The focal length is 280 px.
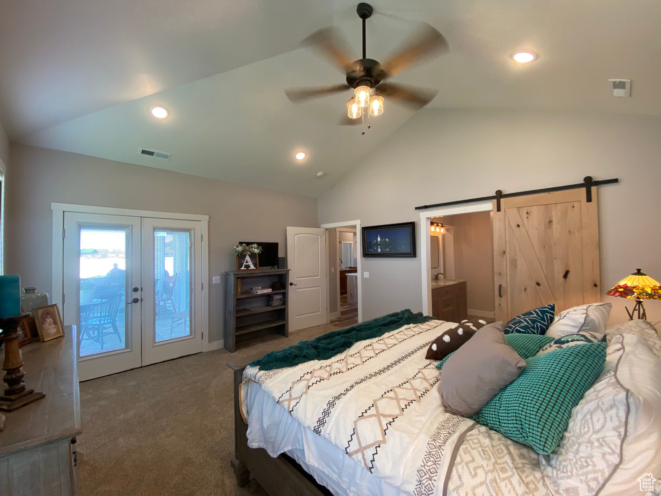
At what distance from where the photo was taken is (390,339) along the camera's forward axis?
7.28ft

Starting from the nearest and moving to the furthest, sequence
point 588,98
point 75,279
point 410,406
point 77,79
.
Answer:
point 410,406 < point 77,79 < point 588,98 < point 75,279

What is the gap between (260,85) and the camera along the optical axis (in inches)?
115

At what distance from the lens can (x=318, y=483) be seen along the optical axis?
1340 millimetres

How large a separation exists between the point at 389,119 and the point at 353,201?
59.4 inches

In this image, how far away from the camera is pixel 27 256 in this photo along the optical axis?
294cm

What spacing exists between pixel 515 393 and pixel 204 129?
12.2 feet

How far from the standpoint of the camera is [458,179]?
377cm

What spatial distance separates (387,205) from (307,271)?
1952 mm

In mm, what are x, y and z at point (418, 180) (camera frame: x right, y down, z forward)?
(1315, -1002, 4195)

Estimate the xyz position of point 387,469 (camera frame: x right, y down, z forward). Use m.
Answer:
(0.21, 0.81, 1.04)

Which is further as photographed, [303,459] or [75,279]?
[75,279]

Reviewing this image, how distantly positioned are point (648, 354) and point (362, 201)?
4090 mm

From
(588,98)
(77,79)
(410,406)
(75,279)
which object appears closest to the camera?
(410,406)

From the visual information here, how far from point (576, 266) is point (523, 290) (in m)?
0.53

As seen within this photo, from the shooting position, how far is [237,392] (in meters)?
1.87

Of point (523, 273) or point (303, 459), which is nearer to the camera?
point (303, 459)

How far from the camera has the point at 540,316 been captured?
2.06m

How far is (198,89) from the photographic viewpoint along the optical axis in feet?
9.20

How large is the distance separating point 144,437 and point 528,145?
4.69 metres

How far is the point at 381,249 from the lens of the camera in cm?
463

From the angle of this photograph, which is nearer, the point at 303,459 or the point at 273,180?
the point at 303,459

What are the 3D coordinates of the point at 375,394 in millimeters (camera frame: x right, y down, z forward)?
(218, 715, 1373)
